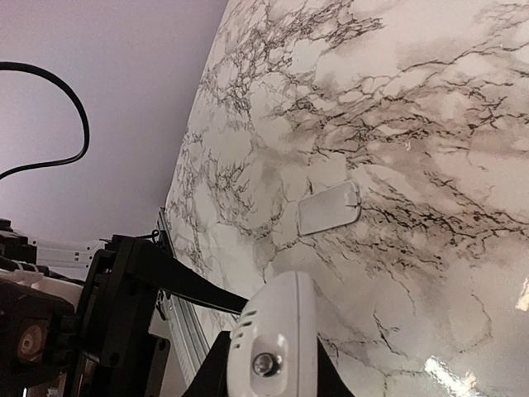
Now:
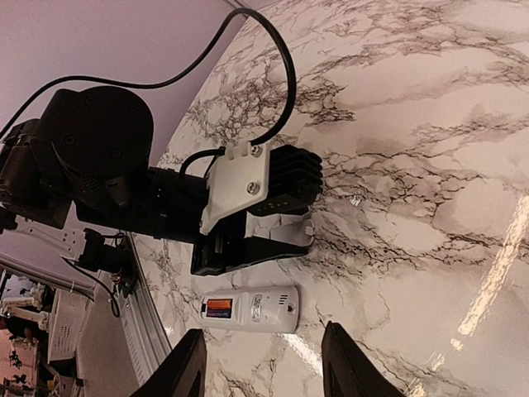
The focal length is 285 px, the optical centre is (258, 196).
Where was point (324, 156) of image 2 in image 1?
[354, 86]
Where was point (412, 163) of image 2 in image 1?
[490, 64]
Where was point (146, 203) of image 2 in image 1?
moved
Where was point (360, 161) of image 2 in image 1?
[408, 79]
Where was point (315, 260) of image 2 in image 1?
[366, 243]
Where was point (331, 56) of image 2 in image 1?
out of view
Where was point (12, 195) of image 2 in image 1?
moved
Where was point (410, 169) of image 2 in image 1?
[489, 75]
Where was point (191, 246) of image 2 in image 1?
[218, 234]
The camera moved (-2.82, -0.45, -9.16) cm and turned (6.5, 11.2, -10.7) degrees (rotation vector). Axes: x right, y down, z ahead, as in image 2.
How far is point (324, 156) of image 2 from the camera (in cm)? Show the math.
Same point in image 1: (354, 86)
Lens distortion: too large to triangulate
Estimated depth ≈ 30.0 cm
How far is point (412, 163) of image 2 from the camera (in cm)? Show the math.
Same point in image 1: (490, 64)
Lens distortion: too large to triangulate
Estimated depth ≈ 21.9 cm
